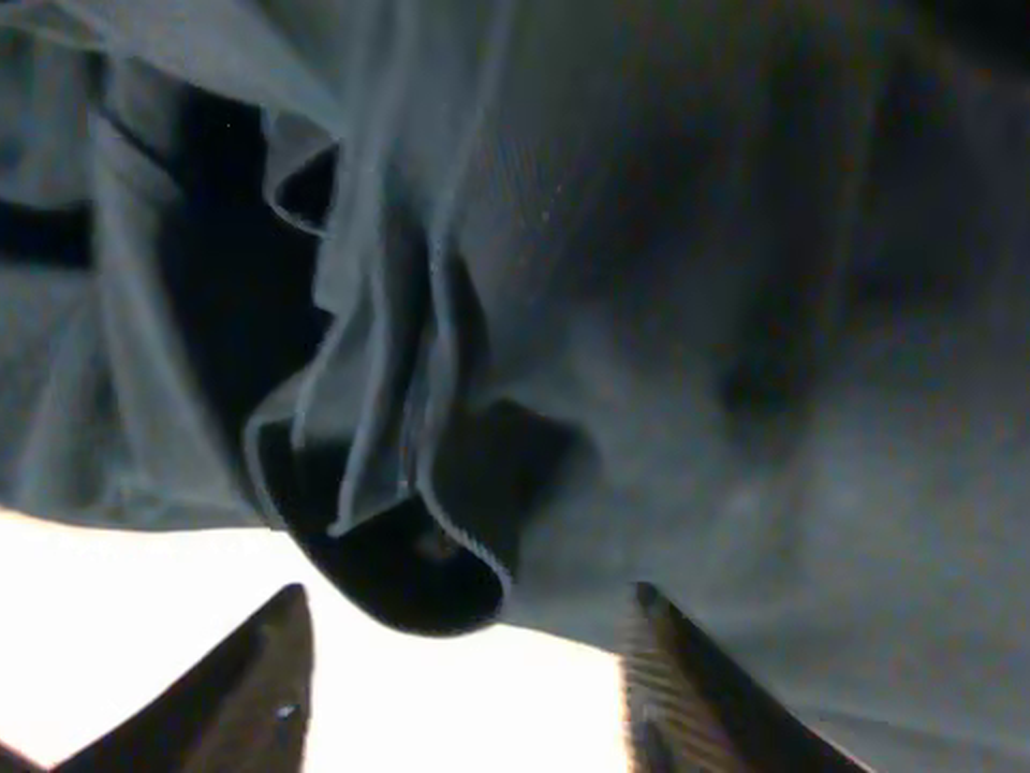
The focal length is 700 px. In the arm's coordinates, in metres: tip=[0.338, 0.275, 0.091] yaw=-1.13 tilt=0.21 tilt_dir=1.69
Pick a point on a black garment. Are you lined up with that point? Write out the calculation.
Black garment: at (702, 333)
Where the gripper would land: (508, 512)
Error right in the image: about 0.031 m
Error up in the image: about 0.032 m
Image right, in the arm's axes = (cos(yaw), sin(yaw)) = (cos(-1.13), sin(-1.13)) = (0.427, -0.904)
Image up, in the arm's axes = (-sin(yaw), cos(yaw)) = (0.904, 0.427)
Move = error right * image right + error up * image up = 0.031 * (0.427, -0.904) + 0.032 * (0.904, 0.427) = (0.042, -0.014) m
New position = tip + move = (0.338, 0.275) + (0.042, -0.014) = (0.380, 0.261) m
Length of the move = sqrt(0.042^2 + (-0.014)^2) = 0.044 m
Lined up (within 0.02 m)? 0.044 >= 0.02, so no
